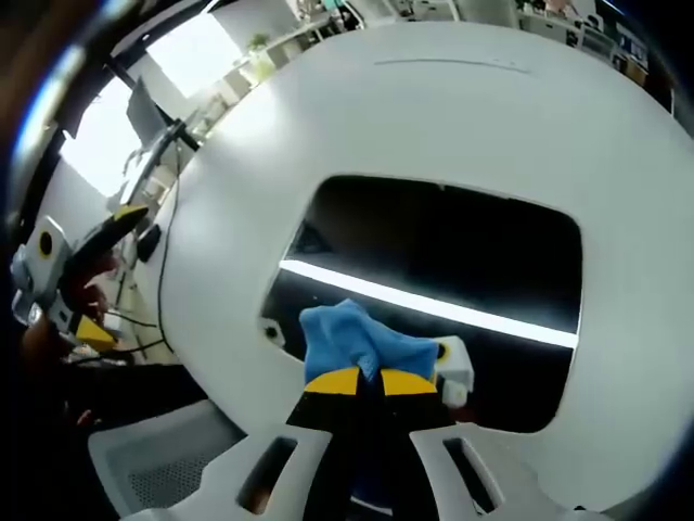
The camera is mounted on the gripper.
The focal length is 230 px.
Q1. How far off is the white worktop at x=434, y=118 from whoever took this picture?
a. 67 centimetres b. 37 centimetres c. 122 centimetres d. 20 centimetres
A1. d.

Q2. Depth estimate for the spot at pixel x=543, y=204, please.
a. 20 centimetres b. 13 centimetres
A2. b.

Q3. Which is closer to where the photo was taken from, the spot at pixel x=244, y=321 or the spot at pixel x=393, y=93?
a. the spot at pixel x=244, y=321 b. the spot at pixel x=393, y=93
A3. a.

